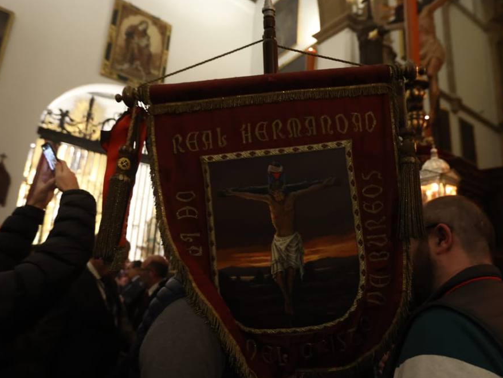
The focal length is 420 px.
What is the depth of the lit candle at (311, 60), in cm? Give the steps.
Edge pixels: (311, 46), (311, 70)
Actual span ≈ 11.3 cm
Span in the image = 70 - 46 = 24 px
Distance from the camera = focal length × actual span / span in the image = 420 × 11.3 / 24 = 197.8 cm
